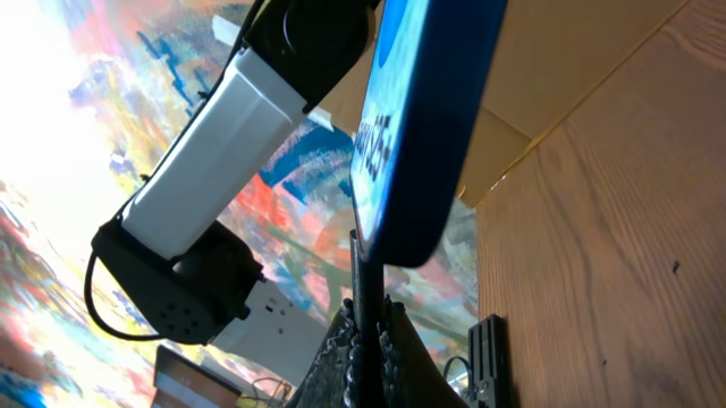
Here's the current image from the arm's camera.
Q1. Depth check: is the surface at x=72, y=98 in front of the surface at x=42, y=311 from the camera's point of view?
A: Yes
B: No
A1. A

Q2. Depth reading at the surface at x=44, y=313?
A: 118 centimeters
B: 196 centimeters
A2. B

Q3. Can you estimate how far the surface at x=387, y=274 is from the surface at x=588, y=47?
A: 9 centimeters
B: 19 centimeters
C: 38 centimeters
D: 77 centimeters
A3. D

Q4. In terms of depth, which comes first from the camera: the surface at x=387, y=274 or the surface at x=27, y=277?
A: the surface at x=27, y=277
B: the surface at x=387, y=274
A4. B

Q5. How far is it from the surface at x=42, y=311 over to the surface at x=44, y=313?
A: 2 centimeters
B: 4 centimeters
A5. A

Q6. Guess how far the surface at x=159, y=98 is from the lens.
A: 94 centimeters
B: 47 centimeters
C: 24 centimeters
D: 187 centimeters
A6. A

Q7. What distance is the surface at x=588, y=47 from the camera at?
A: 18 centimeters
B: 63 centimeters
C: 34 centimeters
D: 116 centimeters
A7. B

